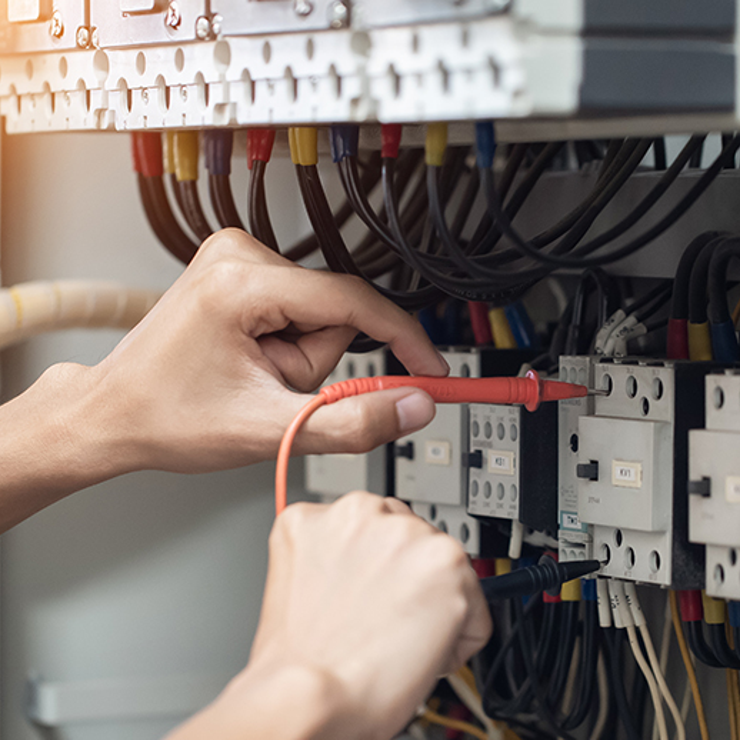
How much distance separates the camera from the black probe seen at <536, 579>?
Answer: It's about 878 mm away.
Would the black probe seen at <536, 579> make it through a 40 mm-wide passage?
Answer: yes
